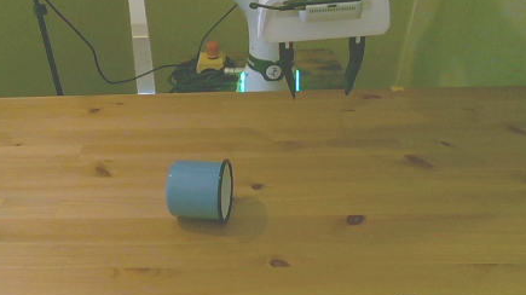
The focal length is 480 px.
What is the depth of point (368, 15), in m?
0.70
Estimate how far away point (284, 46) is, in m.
0.74
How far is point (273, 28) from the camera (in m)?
0.72
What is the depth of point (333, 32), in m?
0.72
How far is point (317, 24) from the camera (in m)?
0.71
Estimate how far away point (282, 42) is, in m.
0.73
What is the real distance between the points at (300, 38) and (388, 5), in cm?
13.3
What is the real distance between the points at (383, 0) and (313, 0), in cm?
10.3
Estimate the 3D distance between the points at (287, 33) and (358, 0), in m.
0.11
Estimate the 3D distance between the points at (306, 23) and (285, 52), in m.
0.06
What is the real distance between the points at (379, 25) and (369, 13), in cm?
2.5
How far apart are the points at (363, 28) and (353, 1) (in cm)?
4.3
